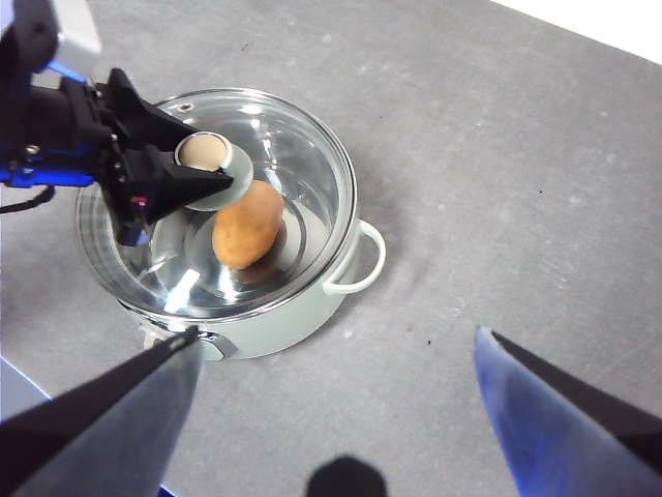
<question>Pixel [292, 368] closer than 1 m to the lens? (yes/no)</question>
<answer>Yes.</answer>
<question>Kindly provide the distance between the potato at [248, 223] and the lid at [279, 156]. Use a full sentence.</question>
<answer>As the crow flies, the potato at [248, 223] to the lid at [279, 156] is 0.084 m.</answer>
<question>What's the distance to the lid at [279, 156] from the camera position? Use a full sentence.</question>
<answer>The camera is separated from the lid at [279, 156] by 0.476 m.</answer>
<question>which is nearer, the potato at [248, 223] or pixel [470, 61]
Use a full sentence.</question>
<answer>Measured from the camera, the closer of the potato at [248, 223] and pixel [470, 61] is the potato at [248, 223].</answer>
